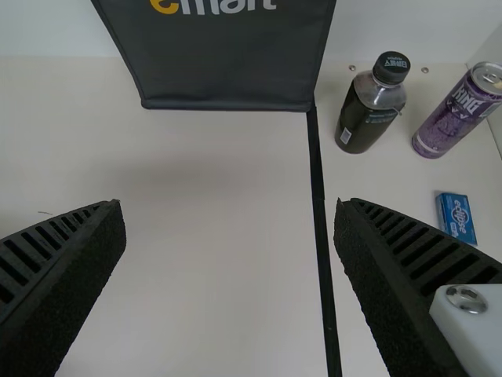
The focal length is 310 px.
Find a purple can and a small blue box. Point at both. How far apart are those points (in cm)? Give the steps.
Purple can: at (456, 114), depth ≈ 41.5 cm
Small blue box: at (456, 217), depth ≈ 44.3 cm
Gap across the image ≈ 14.5 cm
Depth gap = 44.3 − 41.5 = 2.8 cm
Straight-line distance = √(gap across the image² + depth gap²) = √(14.5² + 2.8²) = 14.8 cm
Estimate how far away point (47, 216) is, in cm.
45.7
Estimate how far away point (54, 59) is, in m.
0.59
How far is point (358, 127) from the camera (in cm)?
44.0
